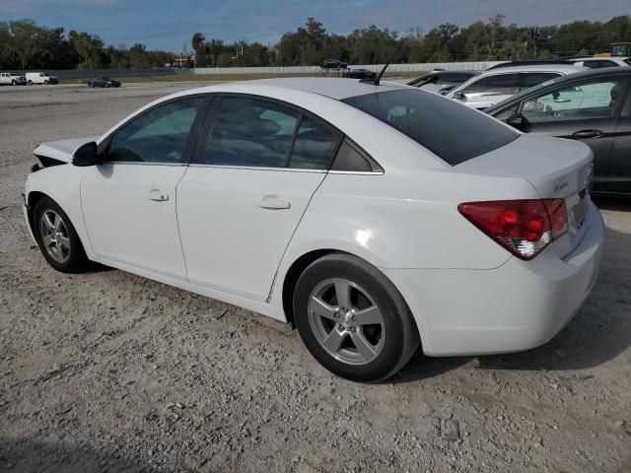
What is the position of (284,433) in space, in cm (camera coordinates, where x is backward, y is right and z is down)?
(-265, -15, 96)

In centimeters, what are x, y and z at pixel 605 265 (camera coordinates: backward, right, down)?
(-440, 236, 24)

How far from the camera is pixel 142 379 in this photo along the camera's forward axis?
123 inches

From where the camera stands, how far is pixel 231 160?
11.0 ft

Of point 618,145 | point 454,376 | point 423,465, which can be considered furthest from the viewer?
point 618,145

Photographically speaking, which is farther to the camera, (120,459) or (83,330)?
(83,330)

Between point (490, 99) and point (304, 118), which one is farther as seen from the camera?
point (490, 99)

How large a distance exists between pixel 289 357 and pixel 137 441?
1030 millimetres

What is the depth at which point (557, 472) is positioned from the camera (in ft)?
7.61

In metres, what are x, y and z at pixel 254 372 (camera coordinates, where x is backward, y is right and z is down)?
(-3.17, -0.35, 0.80)

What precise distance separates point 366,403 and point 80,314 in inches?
91.1

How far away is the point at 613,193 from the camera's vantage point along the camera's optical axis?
18.3 feet

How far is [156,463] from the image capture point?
247cm

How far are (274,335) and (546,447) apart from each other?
177 cm

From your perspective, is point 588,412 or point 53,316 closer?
point 588,412

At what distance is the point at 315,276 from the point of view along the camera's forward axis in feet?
9.61

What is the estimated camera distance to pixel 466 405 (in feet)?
9.19

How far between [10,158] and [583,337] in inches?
432

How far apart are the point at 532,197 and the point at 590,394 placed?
1.17 meters

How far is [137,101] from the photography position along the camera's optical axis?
30156 millimetres

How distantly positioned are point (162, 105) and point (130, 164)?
47cm

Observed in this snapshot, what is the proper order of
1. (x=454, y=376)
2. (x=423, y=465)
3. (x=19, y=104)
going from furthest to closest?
(x=19, y=104) > (x=454, y=376) > (x=423, y=465)

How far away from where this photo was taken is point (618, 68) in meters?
5.79
